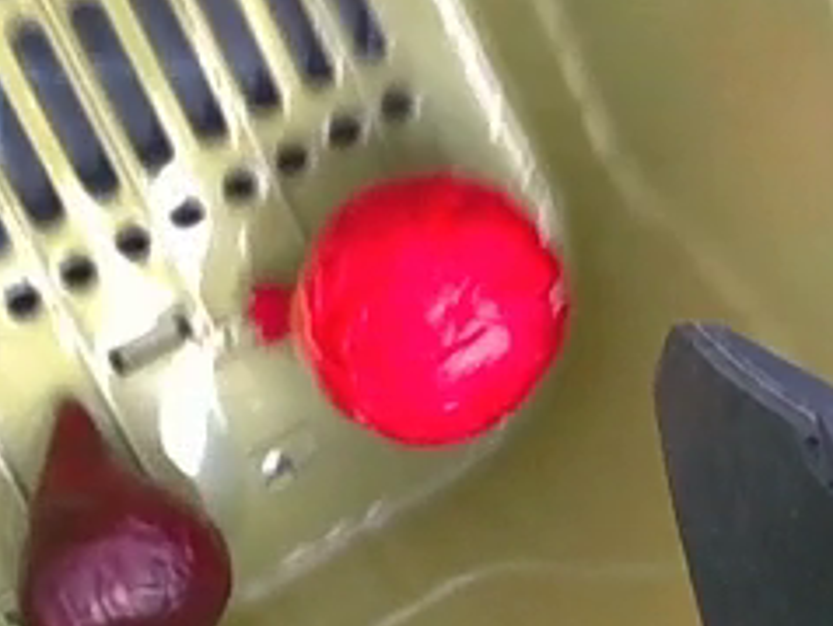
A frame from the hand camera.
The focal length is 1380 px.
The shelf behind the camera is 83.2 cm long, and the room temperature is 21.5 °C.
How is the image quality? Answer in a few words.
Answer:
Slightly blurry, with bright glare
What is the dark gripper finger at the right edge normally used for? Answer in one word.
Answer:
Grasping
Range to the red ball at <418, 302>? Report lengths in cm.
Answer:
31.5 cm.
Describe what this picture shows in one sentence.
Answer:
A shiny, bright red round object and a dark red teardrop-shaped one sit on a yellowish-green surface with slots and holes, with a dark gripper finger at the right.
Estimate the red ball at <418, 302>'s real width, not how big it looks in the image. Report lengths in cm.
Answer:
6.5 cm.
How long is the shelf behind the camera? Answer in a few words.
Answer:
83.2 cm
